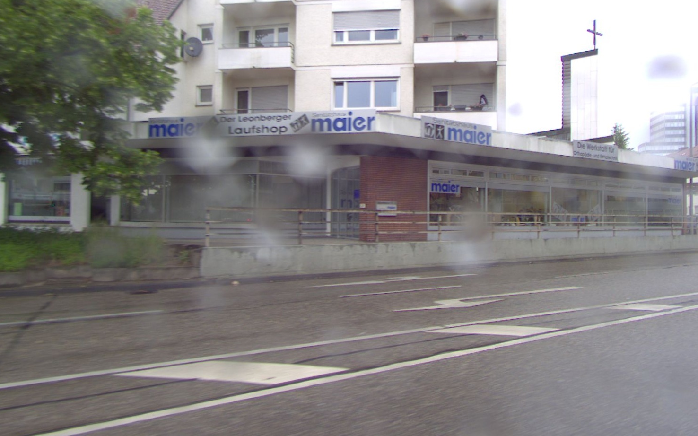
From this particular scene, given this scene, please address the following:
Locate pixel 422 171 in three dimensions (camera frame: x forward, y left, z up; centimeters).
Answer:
(1604, -250, 153)

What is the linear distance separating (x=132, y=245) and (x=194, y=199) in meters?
6.42

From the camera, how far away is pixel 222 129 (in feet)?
46.5

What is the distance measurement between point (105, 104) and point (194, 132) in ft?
12.6

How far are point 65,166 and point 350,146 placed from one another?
7.94 m

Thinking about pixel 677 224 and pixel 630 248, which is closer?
pixel 630 248

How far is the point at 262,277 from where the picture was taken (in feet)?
35.6

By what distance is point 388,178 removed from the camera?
15.3m

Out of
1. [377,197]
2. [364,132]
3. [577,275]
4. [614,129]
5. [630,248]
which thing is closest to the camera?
[577,275]

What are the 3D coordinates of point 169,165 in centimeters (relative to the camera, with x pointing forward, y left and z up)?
(1623, 634, 178)

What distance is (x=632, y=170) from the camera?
75.7 feet

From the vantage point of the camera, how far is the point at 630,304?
288 inches

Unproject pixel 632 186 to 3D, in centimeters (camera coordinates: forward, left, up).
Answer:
(2313, -1398, 152)

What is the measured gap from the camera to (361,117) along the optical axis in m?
13.3

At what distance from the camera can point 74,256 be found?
10.2 meters

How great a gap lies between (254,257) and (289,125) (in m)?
4.40

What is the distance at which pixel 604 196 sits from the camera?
81.2ft

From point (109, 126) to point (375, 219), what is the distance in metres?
7.10

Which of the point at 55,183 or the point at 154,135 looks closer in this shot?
the point at 154,135

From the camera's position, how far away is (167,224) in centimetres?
1626

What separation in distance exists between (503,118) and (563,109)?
34.2 metres

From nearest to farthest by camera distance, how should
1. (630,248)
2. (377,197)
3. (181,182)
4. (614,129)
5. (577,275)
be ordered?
(577,275) < (377,197) < (181,182) < (630,248) < (614,129)
